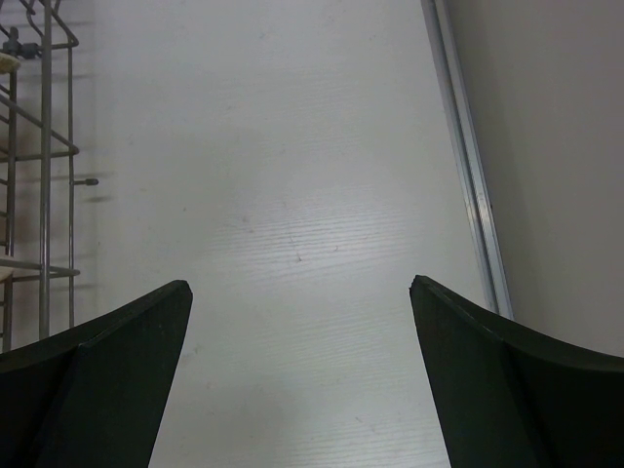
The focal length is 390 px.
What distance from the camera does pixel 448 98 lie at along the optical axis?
1.401 ft

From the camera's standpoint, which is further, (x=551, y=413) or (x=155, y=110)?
(x=155, y=110)

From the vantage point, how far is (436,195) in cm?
39.7

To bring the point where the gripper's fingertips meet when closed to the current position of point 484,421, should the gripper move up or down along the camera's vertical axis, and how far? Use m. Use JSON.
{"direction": "down", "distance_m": 0.023}

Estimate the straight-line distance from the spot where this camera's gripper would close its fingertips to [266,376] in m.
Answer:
0.24

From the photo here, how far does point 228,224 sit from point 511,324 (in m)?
0.32

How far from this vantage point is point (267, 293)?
36.9 cm

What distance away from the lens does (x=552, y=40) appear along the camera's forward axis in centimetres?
31.8

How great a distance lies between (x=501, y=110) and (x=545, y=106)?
0.194ft

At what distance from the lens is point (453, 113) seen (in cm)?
42.5

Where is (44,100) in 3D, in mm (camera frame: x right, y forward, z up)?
(-268, 378, 135)

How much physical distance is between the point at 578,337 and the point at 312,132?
0.31m

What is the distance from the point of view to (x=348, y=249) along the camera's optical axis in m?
0.38

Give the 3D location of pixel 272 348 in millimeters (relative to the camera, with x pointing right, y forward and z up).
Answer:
(-39, 360, -105)

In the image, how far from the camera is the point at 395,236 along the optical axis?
1.270 feet

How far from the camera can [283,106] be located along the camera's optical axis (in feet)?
1.32

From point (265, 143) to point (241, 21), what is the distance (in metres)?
0.14

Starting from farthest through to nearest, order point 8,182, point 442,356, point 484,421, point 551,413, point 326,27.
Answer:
point 326,27, point 8,182, point 442,356, point 484,421, point 551,413

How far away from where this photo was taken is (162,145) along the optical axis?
1.276ft

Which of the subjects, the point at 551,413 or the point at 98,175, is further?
the point at 98,175

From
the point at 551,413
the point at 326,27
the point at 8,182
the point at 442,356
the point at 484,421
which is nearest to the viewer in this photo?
the point at 551,413

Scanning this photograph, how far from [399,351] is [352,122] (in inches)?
9.32

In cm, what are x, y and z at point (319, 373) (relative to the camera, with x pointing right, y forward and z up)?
(0.5, 35.9, -12.8)

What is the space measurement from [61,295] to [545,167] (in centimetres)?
46.0

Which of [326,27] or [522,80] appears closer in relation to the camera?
[522,80]

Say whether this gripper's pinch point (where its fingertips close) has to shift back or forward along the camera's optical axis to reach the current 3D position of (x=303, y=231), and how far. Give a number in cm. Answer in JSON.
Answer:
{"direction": "forward", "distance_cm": 23.3}

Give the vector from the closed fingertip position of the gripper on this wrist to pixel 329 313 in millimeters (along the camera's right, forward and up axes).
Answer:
(20, 220, -54)
